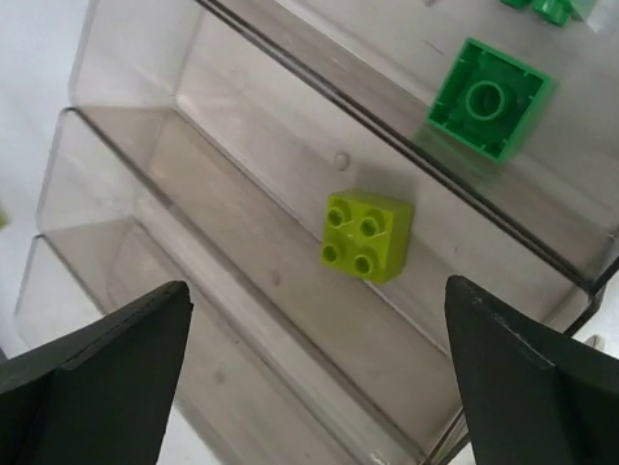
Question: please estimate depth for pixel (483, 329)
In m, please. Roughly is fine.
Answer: 0.11

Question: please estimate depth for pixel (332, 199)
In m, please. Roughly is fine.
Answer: 0.21

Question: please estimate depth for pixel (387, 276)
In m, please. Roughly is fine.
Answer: 0.21

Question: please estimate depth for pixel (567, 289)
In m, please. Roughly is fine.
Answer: 0.18

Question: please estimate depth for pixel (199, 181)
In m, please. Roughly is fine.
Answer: 0.29

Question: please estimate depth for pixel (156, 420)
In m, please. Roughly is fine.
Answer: 0.12

